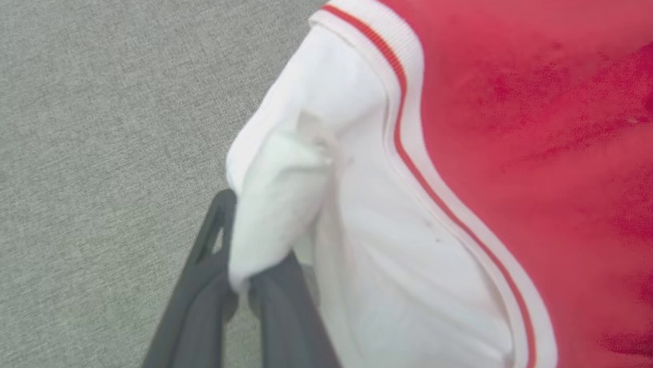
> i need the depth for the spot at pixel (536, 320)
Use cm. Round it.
approximately 16cm
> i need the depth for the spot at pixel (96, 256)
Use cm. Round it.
approximately 16cm
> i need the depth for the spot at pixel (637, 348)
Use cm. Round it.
approximately 17cm
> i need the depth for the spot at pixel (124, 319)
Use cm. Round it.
approximately 16cm
